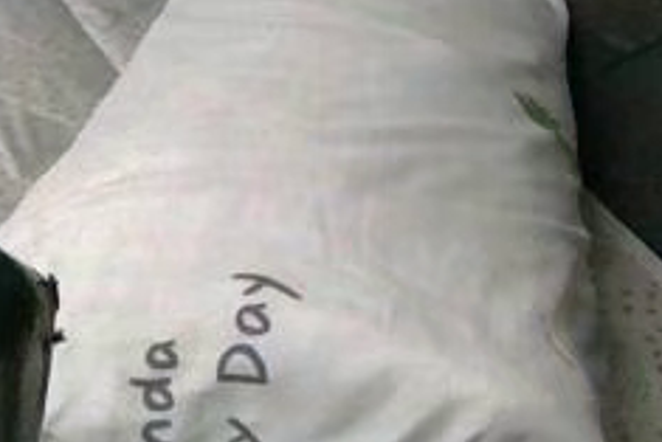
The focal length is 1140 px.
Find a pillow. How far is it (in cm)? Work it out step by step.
Position in the image: (311, 237)
Edge pixels: (68, 336), (590, 292)
Size in pixels = sqrt((590 - 68)^2 + (336 - 292)^2) = 524 px
Real size ≈ 27.3 cm
Depth = focal length * real size / size in pixels = 1140 * 27.3 / 524 = 59.4 cm
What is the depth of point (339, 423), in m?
0.52
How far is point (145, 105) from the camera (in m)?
0.68
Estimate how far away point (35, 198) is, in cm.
64.6
